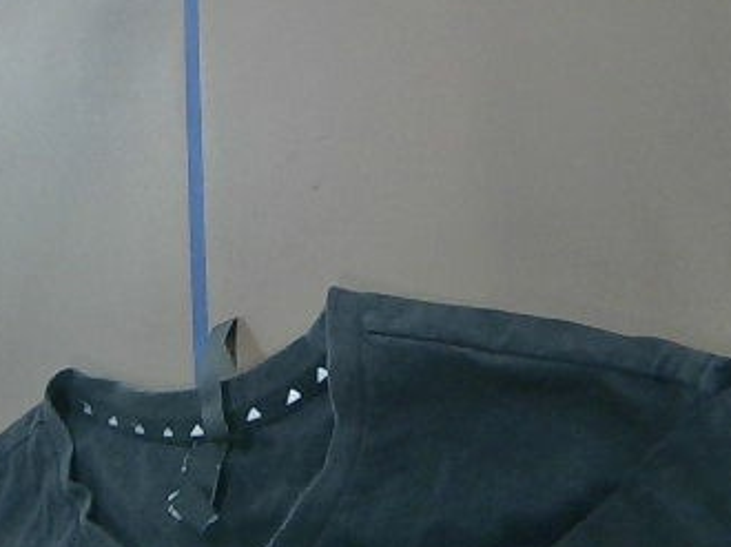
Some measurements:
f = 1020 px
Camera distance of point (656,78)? 33.7 cm
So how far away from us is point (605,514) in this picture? 32.0 cm
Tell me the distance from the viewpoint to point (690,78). 33.0 cm
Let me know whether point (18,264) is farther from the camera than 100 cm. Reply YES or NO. NO
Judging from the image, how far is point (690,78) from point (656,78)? 1.1 cm
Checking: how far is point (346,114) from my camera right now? 42.2 cm
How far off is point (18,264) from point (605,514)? 36.9 cm
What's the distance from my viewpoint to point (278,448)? 42.0 cm
